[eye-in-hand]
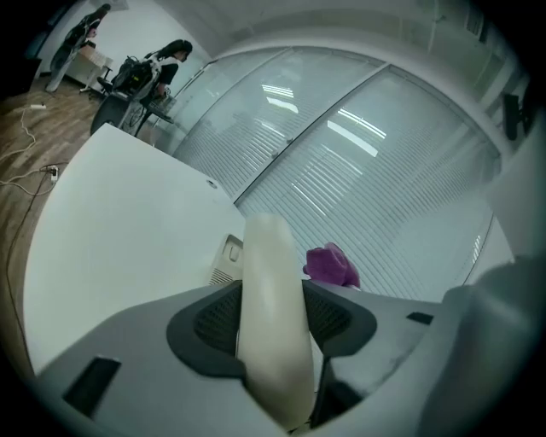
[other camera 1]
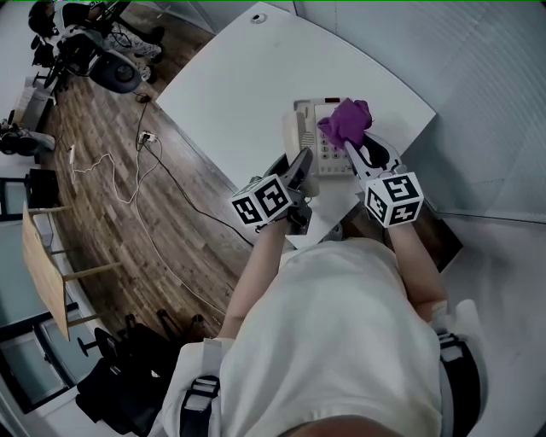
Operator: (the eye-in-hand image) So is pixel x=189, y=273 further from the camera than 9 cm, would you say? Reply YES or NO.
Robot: YES
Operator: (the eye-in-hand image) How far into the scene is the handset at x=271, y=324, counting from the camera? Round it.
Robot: 6 cm
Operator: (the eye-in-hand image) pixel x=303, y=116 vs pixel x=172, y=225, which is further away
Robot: Pixel x=303, y=116
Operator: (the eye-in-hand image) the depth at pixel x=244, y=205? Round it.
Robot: 68 cm
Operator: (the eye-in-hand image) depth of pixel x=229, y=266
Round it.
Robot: 21 cm
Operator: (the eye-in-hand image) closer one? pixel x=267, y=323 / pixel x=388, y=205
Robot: Pixel x=267, y=323
